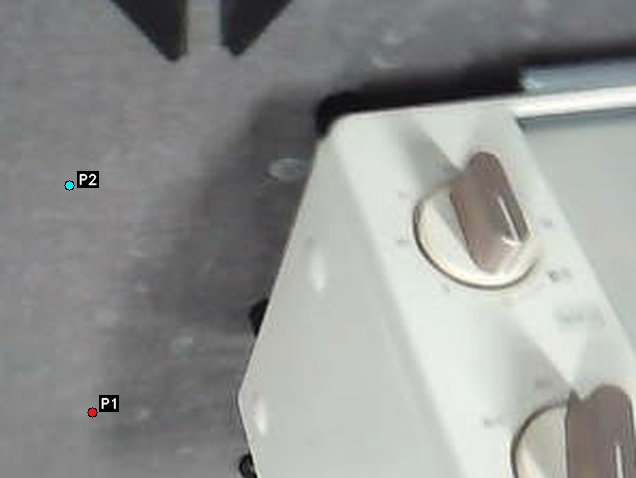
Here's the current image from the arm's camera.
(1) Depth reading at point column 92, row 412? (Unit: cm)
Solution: Around 51.8 centimetres
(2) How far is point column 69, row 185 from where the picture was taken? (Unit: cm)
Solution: Around 34.5 centimetres
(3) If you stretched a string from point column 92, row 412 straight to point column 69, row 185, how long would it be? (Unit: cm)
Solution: Around 21.0 centimetres
